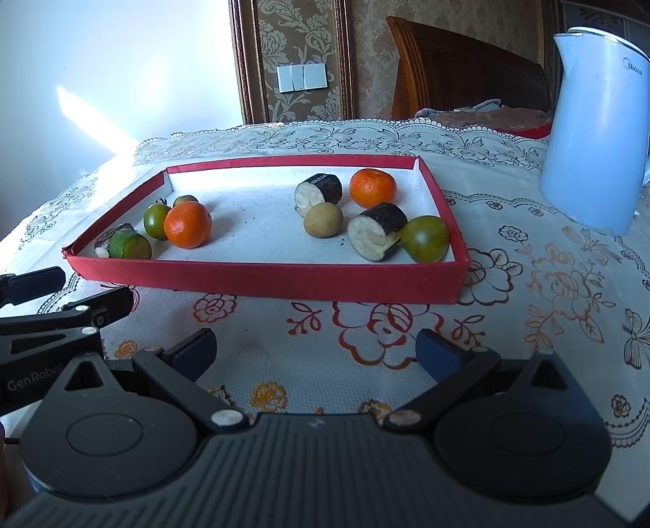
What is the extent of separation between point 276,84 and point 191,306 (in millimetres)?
867

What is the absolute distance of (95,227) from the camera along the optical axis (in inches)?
9.74

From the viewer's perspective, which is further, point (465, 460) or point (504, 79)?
point (504, 79)

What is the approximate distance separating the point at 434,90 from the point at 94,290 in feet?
4.266

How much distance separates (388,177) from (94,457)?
276 millimetres

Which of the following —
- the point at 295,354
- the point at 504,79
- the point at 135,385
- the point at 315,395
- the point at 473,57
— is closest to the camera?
the point at 135,385

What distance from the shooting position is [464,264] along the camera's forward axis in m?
0.157

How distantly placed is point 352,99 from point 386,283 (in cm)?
102.5

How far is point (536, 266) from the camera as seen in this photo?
194 millimetres

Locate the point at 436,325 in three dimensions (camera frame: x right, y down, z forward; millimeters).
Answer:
(72, 41, 167)

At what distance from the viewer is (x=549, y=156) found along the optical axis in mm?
282

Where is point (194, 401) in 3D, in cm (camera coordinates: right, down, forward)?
(-2.8, 3.3, 6.0)

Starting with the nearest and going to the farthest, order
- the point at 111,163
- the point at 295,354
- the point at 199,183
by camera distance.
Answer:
the point at 295,354 → the point at 199,183 → the point at 111,163

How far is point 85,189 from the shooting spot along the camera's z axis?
45.8 centimetres

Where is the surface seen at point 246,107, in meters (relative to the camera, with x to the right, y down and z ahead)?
(-0.208, -0.456, 0.828)

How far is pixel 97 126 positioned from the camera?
2.266ft

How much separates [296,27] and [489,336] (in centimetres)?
100.3

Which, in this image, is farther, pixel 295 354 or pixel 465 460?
pixel 295 354

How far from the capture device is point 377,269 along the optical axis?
164mm

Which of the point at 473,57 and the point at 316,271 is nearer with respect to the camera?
the point at 316,271

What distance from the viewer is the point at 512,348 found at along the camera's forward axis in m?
0.143

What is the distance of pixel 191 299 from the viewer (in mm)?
201

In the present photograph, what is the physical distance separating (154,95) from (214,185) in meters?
0.661
